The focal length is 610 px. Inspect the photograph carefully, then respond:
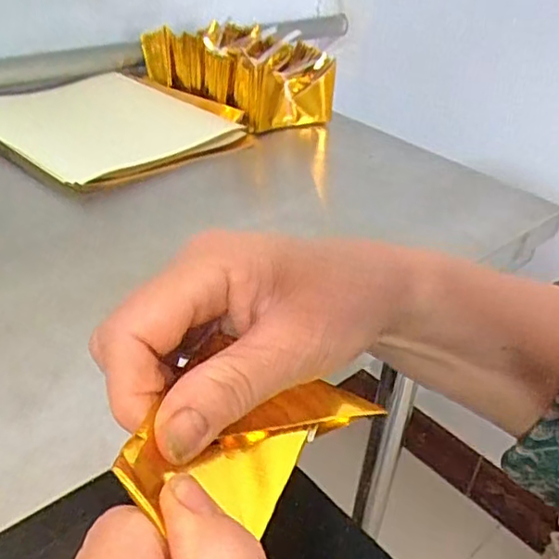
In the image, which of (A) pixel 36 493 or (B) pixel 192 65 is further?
(B) pixel 192 65

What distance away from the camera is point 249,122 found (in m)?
0.698

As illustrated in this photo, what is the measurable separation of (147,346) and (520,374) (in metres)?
0.183

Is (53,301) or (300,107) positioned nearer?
(53,301)

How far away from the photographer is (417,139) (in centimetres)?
119.1

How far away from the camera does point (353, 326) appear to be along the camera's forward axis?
8.50 inches

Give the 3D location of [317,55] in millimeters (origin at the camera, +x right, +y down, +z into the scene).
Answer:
(43, -254, 687)

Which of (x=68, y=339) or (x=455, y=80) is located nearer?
(x=68, y=339)

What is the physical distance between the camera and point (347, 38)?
1.023 m

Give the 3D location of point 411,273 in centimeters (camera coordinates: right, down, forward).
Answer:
(5.4, -0.2, 24.7)

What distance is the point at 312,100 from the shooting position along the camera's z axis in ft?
2.259

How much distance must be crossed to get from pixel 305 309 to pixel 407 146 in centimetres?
51.1

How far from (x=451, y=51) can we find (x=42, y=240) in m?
0.674

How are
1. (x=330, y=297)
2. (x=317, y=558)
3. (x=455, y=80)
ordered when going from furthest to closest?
(x=455, y=80)
(x=317, y=558)
(x=330, y=297)

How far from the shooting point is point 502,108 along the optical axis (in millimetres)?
949

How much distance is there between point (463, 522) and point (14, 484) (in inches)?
36.34

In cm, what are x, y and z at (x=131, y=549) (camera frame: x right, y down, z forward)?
(-3.6, 6.5, 14.5)

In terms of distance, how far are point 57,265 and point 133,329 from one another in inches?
11.97

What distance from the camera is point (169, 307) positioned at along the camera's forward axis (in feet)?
0.649

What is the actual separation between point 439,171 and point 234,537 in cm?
51.3

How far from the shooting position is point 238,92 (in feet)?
2.231

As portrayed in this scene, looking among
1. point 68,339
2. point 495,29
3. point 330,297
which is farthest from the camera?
point 495,29

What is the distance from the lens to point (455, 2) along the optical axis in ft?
2.609
